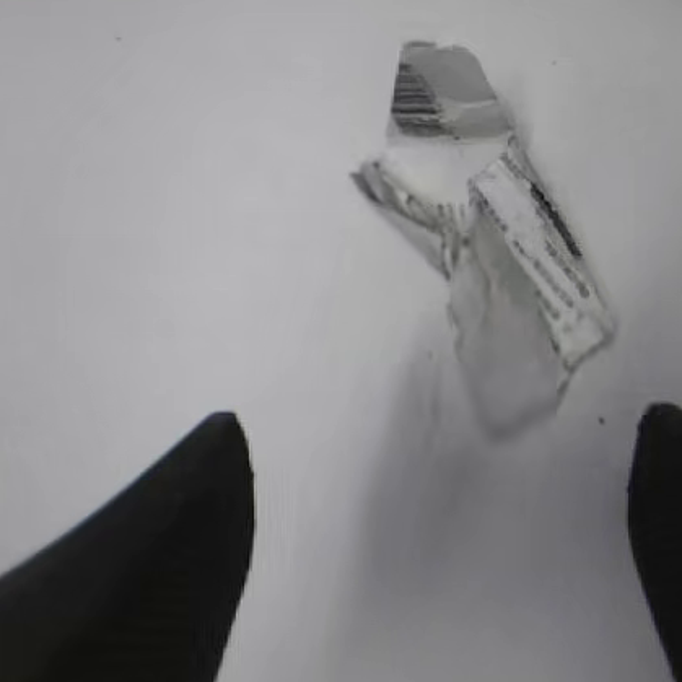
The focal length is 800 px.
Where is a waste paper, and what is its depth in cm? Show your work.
Position in the image: (485, 272)
Edges: (396, 75), (562, 401)
Apparent span = √((562 − 396)² + (401 − 75)²) = 366 px
True span ≈ 8.0 cm
Distance from the camera = focal length × true span / apparent span = 800 × 8.0 / 366 = 17.5 cm
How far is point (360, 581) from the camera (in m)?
0.174
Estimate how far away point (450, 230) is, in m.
0.175
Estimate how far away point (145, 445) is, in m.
0.171
